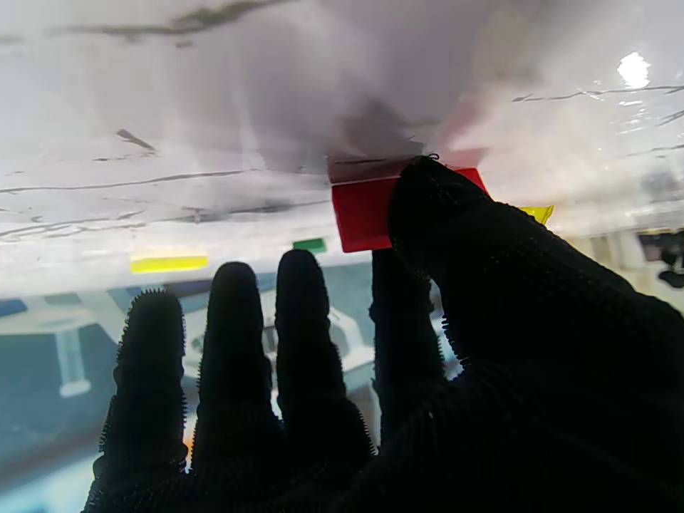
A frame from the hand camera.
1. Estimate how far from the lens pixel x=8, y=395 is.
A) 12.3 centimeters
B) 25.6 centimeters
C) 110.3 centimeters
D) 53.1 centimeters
D
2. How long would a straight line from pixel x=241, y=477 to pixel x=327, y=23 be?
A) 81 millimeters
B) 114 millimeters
A
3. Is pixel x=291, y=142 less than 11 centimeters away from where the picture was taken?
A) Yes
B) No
A
